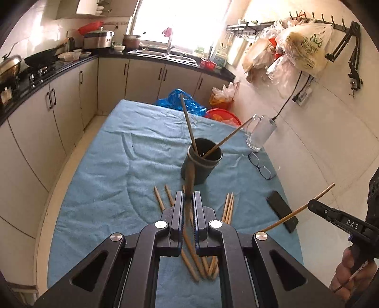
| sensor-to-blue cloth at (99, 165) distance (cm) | 32.6 |
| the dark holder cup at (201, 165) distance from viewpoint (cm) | 32.8 |
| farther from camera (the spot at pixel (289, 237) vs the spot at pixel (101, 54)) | spot at pixel (101, 54) |
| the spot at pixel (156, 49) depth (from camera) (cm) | 143.7 |
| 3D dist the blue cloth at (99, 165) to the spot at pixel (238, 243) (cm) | 36.7 |
